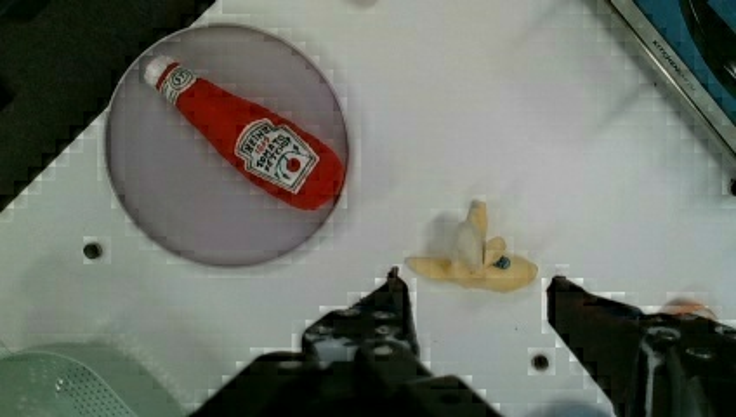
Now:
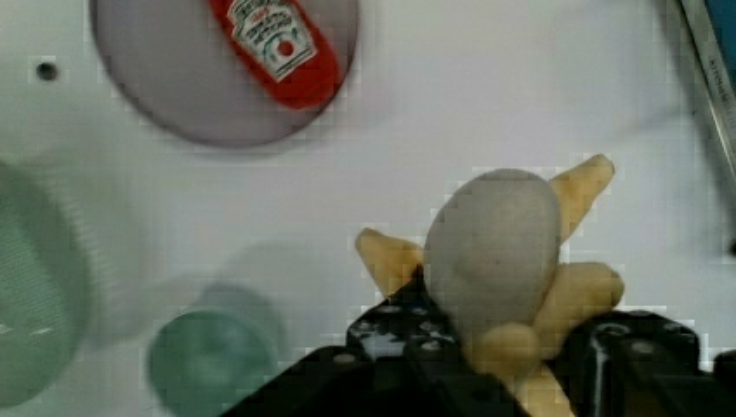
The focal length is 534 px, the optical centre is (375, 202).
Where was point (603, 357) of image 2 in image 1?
on the gripper
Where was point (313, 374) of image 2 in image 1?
on the gripper
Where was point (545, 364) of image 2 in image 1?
moved
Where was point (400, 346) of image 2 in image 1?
on the gripper
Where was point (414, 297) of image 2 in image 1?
on the gripper
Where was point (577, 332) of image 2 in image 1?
on the gripper
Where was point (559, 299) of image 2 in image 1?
moved
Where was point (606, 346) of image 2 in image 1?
on the gripper
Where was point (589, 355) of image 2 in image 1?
on the gripper
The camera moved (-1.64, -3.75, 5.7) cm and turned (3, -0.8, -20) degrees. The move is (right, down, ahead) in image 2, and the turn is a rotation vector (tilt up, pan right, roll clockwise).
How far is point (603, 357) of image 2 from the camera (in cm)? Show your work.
Same point in image 1: it moves with the camera, so can't triangulate
Depth by eye: about 12.1 cm
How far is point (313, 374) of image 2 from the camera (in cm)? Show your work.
Same point in image 1: it moves with the camera, so can't triangulate
Depth by eye: about 10.1 cm
